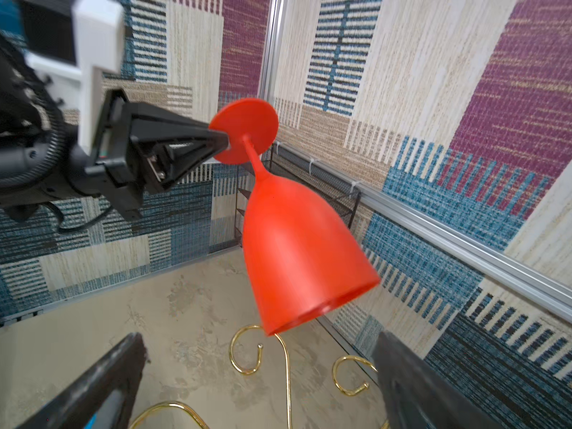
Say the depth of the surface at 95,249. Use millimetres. 620
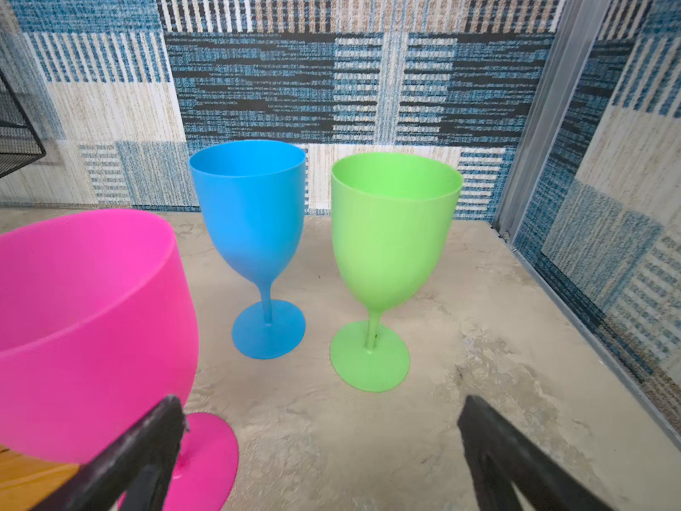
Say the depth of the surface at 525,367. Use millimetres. 278
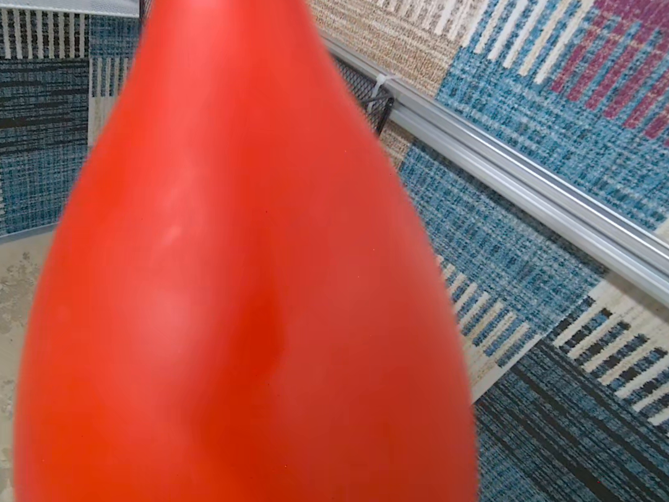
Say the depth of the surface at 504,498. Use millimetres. 558
